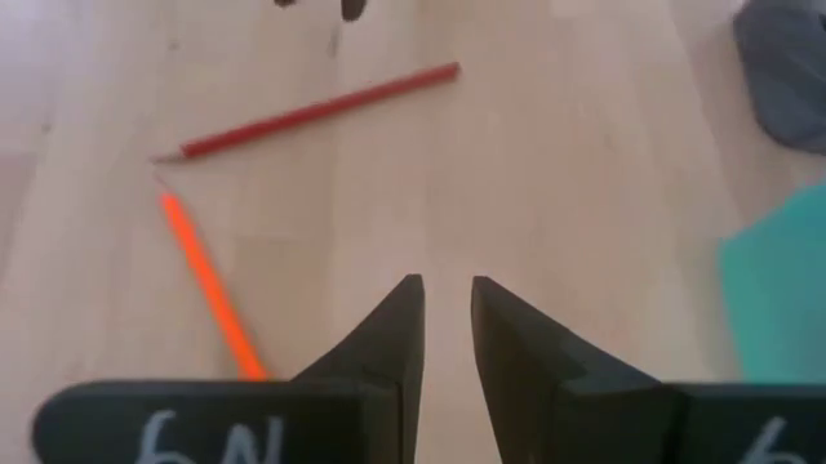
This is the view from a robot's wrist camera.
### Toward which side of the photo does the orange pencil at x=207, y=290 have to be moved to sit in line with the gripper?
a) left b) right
b

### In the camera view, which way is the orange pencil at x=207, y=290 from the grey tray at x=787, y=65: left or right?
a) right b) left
b

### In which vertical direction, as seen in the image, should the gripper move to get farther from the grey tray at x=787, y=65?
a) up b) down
b

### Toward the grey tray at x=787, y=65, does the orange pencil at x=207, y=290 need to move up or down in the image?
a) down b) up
b

